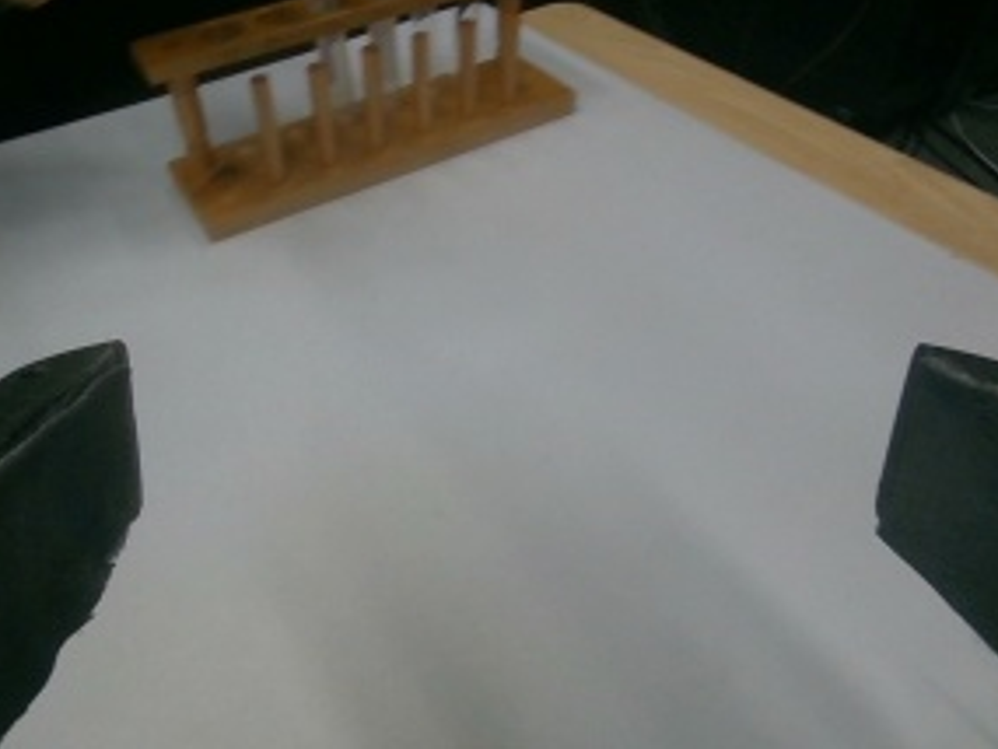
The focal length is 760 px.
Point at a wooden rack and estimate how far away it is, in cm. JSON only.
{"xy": [253, 180], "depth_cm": 41.6}
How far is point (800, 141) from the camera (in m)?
0.48
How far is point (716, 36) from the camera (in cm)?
150.5
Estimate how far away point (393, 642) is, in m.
0.24
